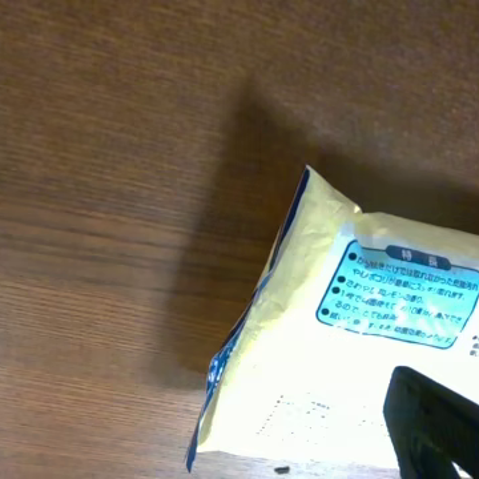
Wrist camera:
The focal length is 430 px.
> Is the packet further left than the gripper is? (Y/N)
N.
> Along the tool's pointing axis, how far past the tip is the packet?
~65 mm.
